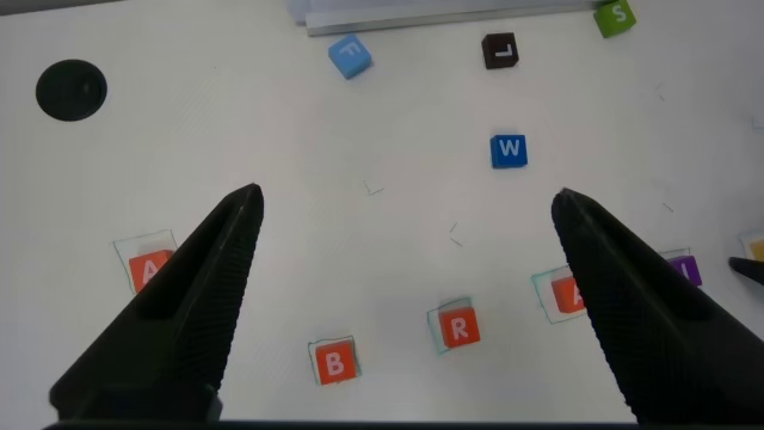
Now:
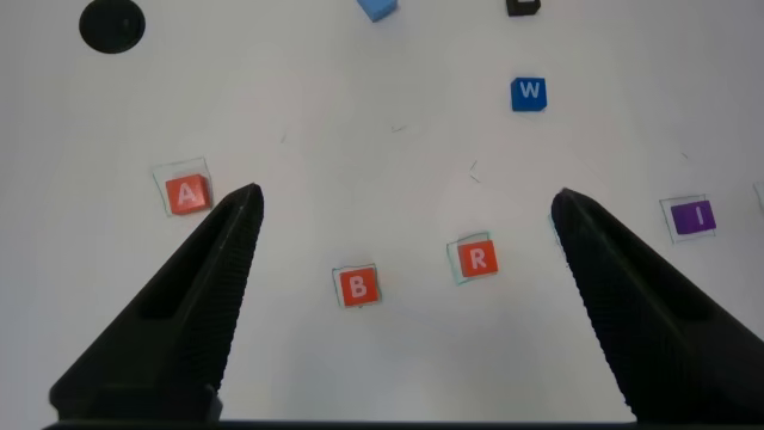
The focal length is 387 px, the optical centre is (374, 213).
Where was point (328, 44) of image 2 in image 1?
[301, 104]
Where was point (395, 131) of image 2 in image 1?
[372, 194]
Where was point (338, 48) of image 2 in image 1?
[311, 108]
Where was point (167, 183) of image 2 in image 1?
[130, 260]
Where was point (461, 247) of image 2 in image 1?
[442, 315]
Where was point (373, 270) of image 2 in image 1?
[350, 343]
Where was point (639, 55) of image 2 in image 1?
[619, 106]
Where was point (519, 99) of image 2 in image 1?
[499, 157]
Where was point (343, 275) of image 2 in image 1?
[319, 350]
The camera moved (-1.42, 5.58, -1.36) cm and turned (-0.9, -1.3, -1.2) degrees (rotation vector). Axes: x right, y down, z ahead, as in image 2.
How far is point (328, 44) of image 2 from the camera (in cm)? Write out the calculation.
Match in image 1: (301, 104)
Lens distortion: small
Without the rotation = (301, 104) rotated by (0.9, 1.3, 1.2) degrees = (312, 96)
Parallax in y = 96 - 44 = 52 px
Pixels from centre = 96 - 213 = -117 px
Depth = (focal length × move down - pixels from centre × move ahead) / parallax = (387 × 5.58 - (-117) × (-1.36)) / 52 = (2159.46 - 159.12) / 52 = 2000.34 / 52 = 38.5 cm
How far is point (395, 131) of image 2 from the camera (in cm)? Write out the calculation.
Match in image 1: (372, 194)
Lens distortion: small
Without the rotation = (372, 194) rotated by (0.9, 1.3, 1.2) degrees = (381, 188)
Parallax in y = 188 - 131 = 57 px
Pixels from centre = 188 - 213 = -25 px
Depth = (focal length × move down - pixels from centre × move ahead) / parallax = (387 × 5.58 - (-25) × (-1.36)) / 57 = (2159.46 - 34) / 57 = 2125.46 / 57 = 37.3 cm
